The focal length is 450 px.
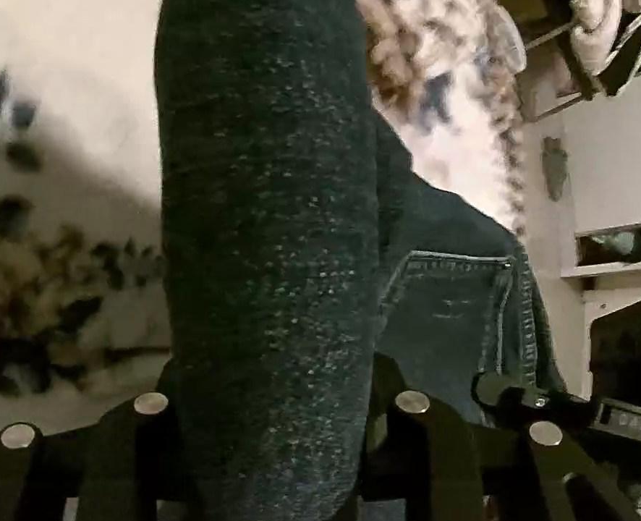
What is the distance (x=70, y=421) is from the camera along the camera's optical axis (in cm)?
17.5

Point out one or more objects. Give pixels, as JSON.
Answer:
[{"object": "back pocket", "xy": [448, 311]}]

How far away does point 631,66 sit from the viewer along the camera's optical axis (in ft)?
4.91

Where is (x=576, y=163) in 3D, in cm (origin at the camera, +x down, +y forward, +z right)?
(-54.7, 241.4, 163.2)

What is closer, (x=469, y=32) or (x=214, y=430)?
(x=214, y=430)

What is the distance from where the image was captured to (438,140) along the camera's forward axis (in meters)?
0.39

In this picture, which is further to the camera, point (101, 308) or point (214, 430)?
point (101, 308)

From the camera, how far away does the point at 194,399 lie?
6.5 cm

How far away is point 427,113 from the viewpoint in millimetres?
379

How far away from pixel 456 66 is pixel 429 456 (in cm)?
45.1

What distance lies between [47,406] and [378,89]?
0.31 metres

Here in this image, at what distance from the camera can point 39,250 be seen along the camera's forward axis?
6.65 inches

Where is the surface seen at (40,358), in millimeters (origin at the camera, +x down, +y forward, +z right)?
(48, 168, -123)

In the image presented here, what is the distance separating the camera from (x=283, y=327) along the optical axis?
6.2cm

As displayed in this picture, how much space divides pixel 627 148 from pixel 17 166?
2878 millimetres

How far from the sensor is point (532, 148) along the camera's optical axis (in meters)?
2.24

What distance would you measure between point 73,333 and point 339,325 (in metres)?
0.16

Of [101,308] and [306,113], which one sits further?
[101,308]
